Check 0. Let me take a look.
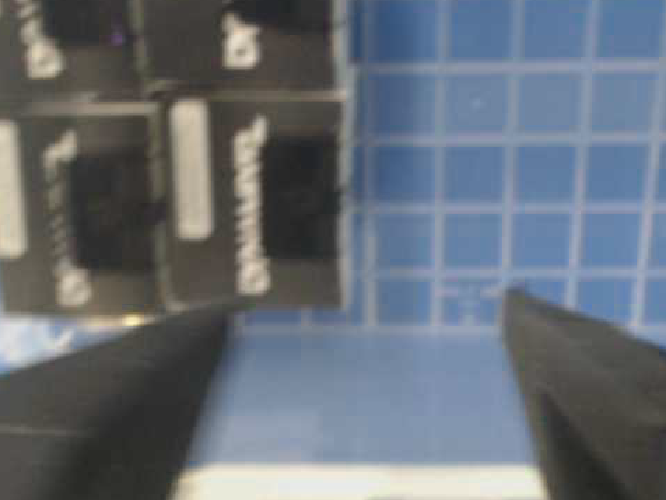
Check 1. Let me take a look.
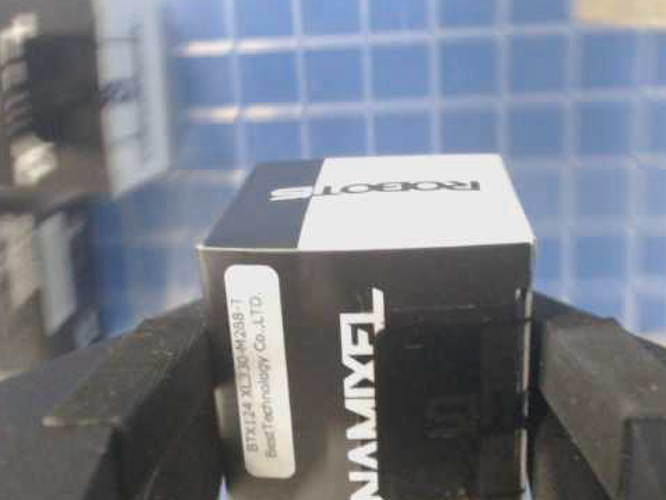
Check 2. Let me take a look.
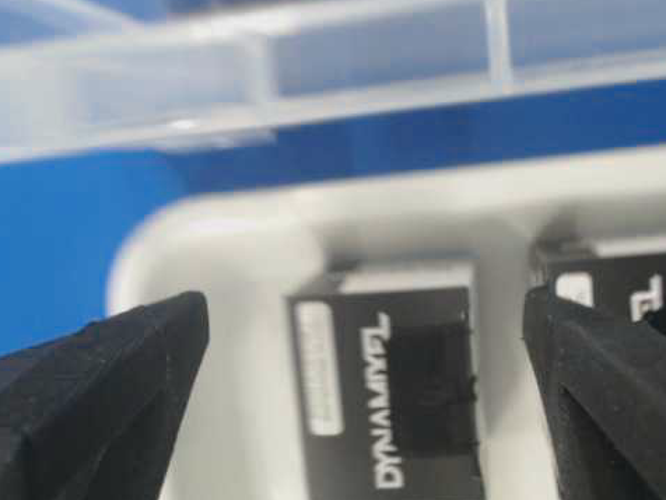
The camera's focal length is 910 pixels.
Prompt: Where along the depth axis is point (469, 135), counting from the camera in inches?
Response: About 10.7 in.

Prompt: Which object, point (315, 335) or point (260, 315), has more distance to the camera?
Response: Point (260, 315).

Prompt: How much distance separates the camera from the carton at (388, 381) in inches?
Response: About 9.0 in.

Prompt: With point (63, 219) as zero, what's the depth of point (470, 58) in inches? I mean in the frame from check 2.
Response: About -6.7 in.

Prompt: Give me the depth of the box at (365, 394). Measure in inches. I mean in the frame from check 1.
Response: About 5.1 in.

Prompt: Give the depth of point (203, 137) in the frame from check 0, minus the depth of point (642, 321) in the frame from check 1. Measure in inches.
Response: -3.1 in.

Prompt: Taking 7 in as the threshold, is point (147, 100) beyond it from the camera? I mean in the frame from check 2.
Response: No.

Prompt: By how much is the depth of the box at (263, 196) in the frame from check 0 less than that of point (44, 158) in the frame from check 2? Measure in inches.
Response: 2.0 in.

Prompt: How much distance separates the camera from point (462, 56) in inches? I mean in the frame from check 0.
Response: About 10.9 in.

